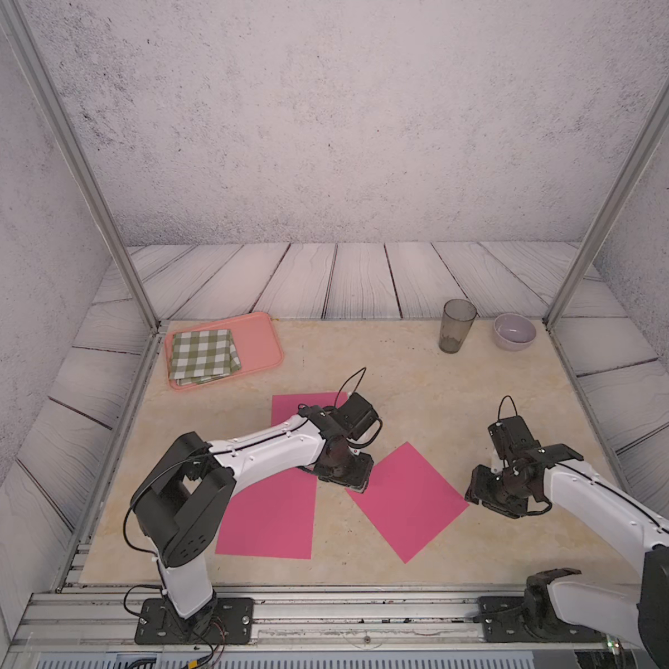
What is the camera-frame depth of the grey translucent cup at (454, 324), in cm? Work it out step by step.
Actual size ≈ 14.8 cm
Edges: (443, 350), (464, 299)
Size in the image = √((464 − 443)² + (350 − 299)²) = 55 px
Focal length ≈ 420 px
Distance from the camera = focal length × actual size / size in the image = 420 × 14.8 / 55 = 113.0 cm
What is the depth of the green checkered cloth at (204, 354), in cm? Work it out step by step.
Actual size ≈ 17.3 cm
Edges: (172, 360), (235, 348)
Size in the image = √((235 − 172)² + (360 − 348)²) = 64 px
Distance from the camera = focal length × actual size / size in the image = 420 × 17.3 / 64 = 113.5 cm
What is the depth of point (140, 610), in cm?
75.1
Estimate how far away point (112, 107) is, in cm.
84.2
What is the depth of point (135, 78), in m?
0.81
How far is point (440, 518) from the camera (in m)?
0.87
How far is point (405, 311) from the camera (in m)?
1.26
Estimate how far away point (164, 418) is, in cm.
103.9
